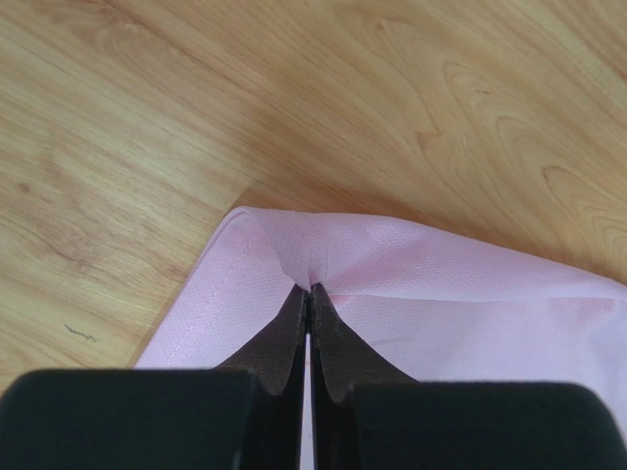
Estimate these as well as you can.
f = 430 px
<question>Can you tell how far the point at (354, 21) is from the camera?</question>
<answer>15.0 cm or so.</answer>
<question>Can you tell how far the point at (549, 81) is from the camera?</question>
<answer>16.7 cm or so.</answer>
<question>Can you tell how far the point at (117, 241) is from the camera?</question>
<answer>16.0 cm or so.</answer>
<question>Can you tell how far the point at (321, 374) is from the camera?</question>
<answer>7.5 cm or so.</answer>
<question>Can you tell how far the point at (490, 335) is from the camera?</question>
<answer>19.8 cm or so.</answer>
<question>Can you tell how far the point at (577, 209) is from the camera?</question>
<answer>18.6 cm or so.</answer>
